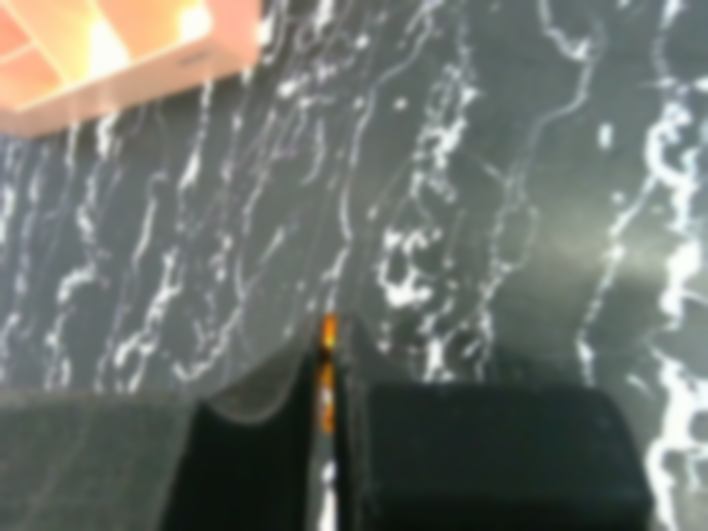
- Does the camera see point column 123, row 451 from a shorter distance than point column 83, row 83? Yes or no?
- yes
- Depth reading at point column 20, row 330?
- I'd estimate 44.2 centimeters.
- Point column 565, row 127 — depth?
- That's 19.3 centimeters.
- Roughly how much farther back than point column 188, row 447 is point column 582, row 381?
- About 15.2 centimeters further away.
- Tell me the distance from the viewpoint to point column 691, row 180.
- I'd estimate 16.9 centimeters.
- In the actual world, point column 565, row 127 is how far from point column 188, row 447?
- 20.8 centimeters
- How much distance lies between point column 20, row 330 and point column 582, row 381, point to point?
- Close to 51.0 centimeters.
